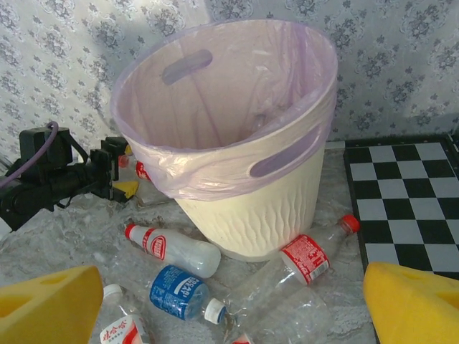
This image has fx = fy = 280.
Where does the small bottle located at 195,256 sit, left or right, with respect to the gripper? left
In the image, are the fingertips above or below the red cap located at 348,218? below
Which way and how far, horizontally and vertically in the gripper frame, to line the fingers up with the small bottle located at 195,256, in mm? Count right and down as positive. -56, +240
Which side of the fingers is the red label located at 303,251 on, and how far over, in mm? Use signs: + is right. +108
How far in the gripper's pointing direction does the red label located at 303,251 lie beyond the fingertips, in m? 0.25
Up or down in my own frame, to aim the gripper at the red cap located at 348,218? down
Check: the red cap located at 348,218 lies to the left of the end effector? no
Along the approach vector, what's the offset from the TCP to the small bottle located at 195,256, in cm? 28
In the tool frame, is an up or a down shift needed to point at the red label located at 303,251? down
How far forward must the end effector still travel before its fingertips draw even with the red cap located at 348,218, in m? 0.30
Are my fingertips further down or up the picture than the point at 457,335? up
